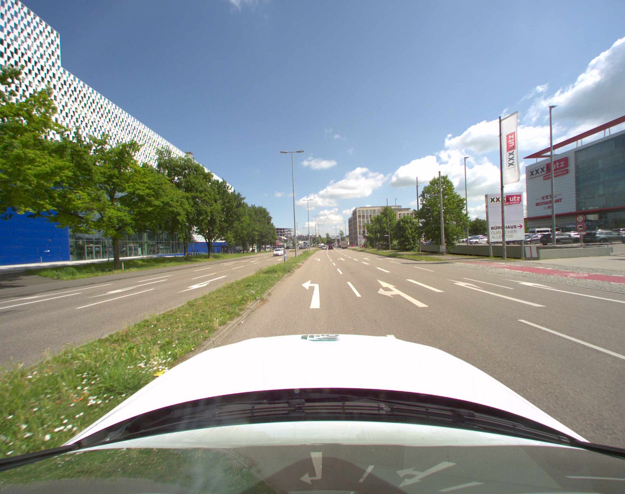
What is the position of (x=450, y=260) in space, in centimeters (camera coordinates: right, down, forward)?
(1185, 130, 2068)

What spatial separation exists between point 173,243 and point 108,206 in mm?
30219

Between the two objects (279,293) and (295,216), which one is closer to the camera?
(279,293)

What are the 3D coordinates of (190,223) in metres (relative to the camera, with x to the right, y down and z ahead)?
(-16.80, -2.82, 31.01)

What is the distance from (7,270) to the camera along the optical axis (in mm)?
23002

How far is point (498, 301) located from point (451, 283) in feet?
10.5

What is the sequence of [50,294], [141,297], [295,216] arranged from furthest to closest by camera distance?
[295,216] > [50,294] > [141,297]

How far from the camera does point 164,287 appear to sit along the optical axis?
10.5 metres

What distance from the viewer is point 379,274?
496 inches

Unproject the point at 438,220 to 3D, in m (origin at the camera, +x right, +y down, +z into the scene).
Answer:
(15.29, -3.13, 29.38)

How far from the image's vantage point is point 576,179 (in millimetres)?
67282

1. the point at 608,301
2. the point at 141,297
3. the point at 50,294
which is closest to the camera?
the point at 608,301

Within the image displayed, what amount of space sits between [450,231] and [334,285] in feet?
79.4

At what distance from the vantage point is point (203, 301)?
6.23 meters

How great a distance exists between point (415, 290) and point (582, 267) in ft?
39.7

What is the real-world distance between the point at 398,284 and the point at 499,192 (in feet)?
59.3

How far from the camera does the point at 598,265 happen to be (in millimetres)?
13084

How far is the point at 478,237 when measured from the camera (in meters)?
51.2

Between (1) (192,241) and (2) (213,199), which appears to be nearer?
(1) (192,241)

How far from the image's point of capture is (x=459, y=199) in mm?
28855

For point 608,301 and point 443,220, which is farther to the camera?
point 443,220

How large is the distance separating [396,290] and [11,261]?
42420 mm

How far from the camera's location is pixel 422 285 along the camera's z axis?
30.1 ft
